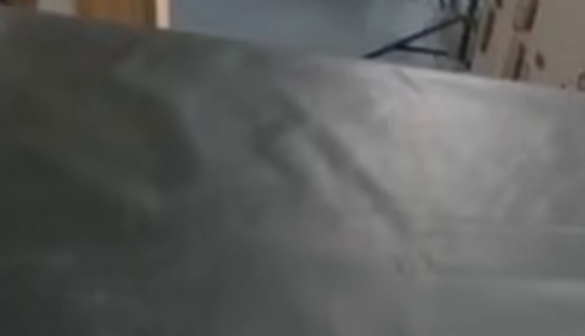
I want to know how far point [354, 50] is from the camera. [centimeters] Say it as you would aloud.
two hundred forty-nine centimetres
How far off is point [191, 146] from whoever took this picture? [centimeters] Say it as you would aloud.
thirty-three centimetres
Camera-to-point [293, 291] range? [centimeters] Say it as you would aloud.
twenty-six centimetres
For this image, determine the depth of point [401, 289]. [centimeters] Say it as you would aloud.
twenty-six centimetres
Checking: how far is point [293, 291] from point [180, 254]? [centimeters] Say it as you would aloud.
four centimetres
